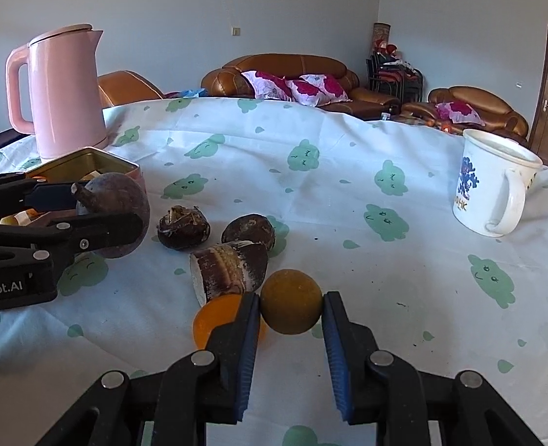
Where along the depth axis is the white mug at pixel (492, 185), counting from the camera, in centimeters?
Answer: 23.7 cm from the camera.
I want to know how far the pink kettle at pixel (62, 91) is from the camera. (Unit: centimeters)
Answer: 36.3 cm or so.
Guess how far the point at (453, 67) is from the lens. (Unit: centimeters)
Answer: Its depth is about 315.3 cm.
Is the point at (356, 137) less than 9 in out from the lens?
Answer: no
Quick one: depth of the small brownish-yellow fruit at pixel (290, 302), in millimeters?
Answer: 111 mm.
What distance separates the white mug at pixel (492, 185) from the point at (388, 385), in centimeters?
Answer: Roughly 26.6 cm.
